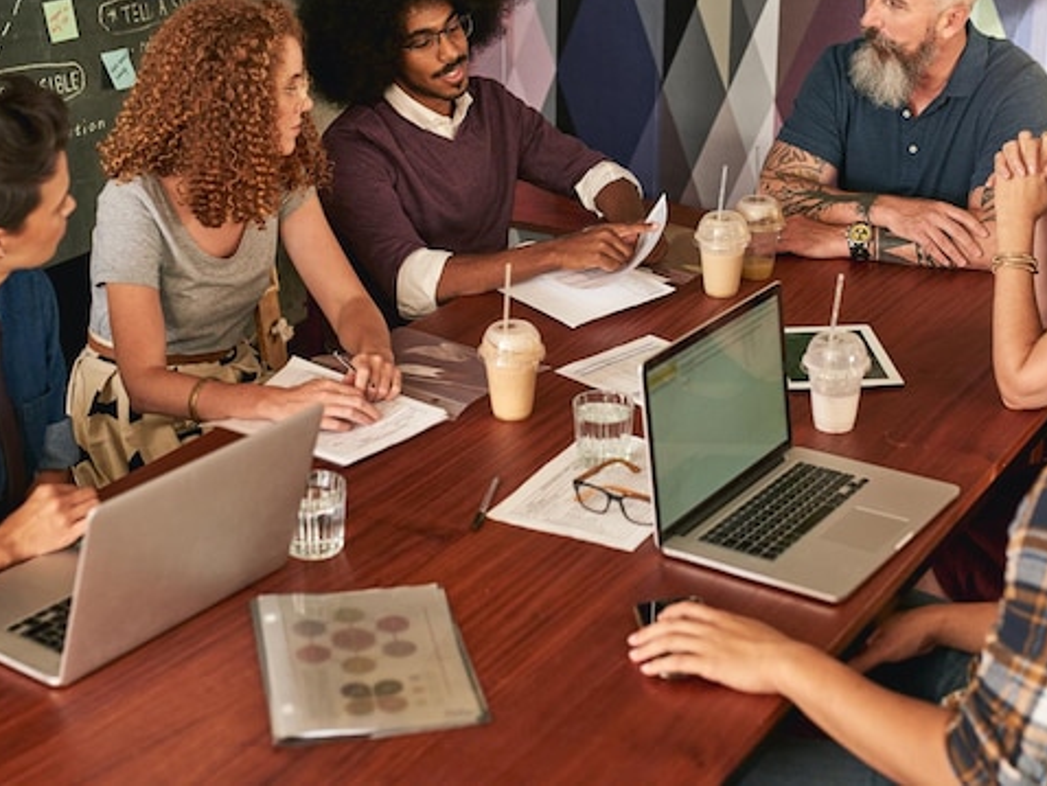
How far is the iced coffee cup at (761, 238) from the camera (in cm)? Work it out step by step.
Endpoints: (757, 194), (765, 280)
Actual span ≈ 14.9 cm
Span in the image = √((765 - 757)² + (280 - 194)²) = 86 px
Focal length ≈ 1650 px
Distance from the camera = focal length × actual span / span in the image = 1650 × 14.9 / 86 = 285.9 cm
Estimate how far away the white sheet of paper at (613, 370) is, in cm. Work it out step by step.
Endpoints: (555, 371), (643, 402)
Actual span ≈ 13.8 cm
Span in the image = √((643 - 555)² + (402 - 371)²) = 93 px
Distance from the camera = focal length × actual span / span in the image = 1650 × 13.8 / 93 = 244.8 cm
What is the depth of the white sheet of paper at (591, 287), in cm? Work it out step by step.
Endpoints: (510, 296), (666, 203)
Actual span ≈ 30.6 cm
Span in the image = √((666 - 510)² + (296 - 203)²) = 182 px
Distance from the camera = focal length × actual span / span in the image = 1650 × 30.6 / 182 = 277.4 cm
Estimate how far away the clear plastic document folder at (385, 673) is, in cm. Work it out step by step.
Endpoints: (260, 670), (469, 656)
Actual span ≈ 21.2 cm
Span in the image = √((469 - 260)² + (670 - 656)²) = 209 px
Distance from the camera = focal length × actual span / span in the image = 1650 × 21.2 / 209 = 167.4 cm
